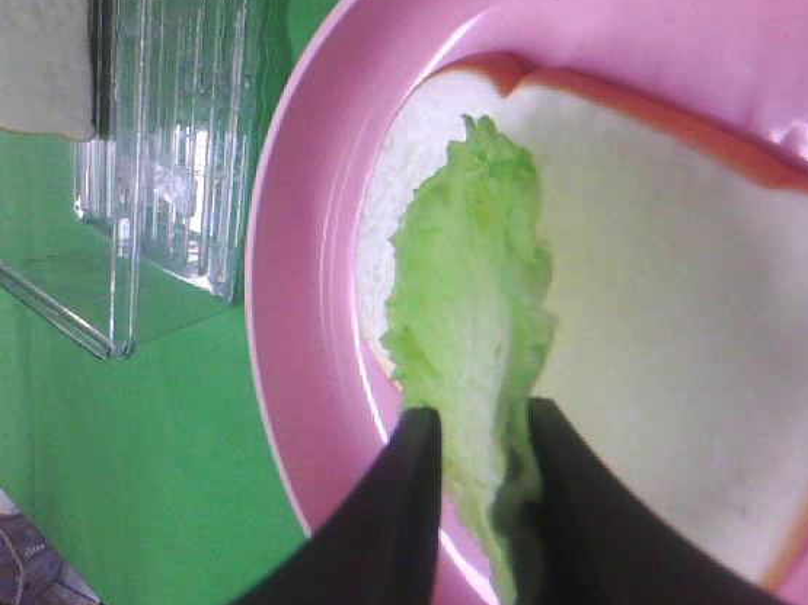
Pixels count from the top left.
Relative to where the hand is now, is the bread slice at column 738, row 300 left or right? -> right
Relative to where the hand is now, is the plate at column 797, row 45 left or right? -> right
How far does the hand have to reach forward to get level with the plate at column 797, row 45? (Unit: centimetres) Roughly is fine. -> 5
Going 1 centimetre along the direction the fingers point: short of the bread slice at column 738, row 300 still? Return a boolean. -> true
